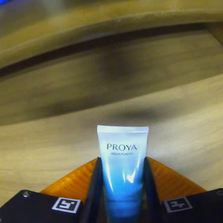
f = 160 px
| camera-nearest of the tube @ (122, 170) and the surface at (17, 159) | tube @ (122, 170) |
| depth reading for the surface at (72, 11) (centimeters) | 9.8 |
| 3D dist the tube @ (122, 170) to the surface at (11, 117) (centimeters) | 18.0 |
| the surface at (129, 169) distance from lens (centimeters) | 12.9 |
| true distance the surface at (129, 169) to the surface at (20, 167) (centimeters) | 14.6 |
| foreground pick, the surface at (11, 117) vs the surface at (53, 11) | surface at (53, 11) |
